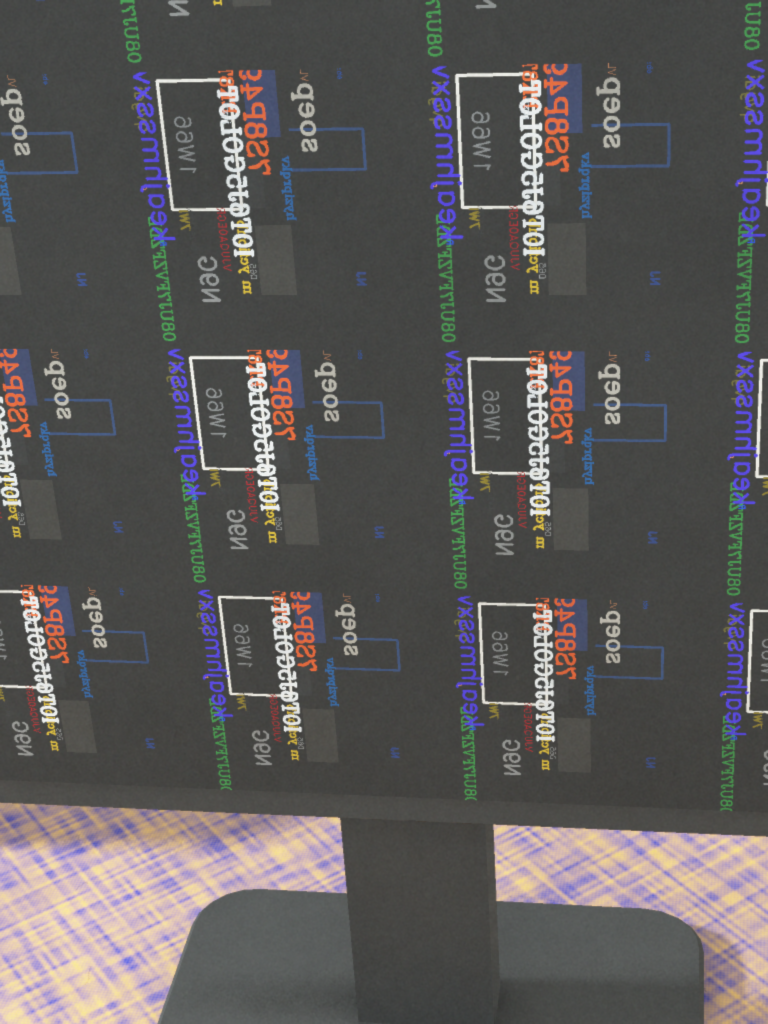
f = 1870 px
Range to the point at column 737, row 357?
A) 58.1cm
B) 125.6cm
A
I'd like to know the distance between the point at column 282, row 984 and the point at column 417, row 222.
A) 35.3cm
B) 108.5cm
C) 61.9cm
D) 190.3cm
A
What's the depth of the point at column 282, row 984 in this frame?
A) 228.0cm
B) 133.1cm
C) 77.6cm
C
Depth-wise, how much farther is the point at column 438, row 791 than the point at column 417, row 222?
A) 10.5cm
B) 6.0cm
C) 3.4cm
A
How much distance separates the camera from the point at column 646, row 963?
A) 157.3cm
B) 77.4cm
B
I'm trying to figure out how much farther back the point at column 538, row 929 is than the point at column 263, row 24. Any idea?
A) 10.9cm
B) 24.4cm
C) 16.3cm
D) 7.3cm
B
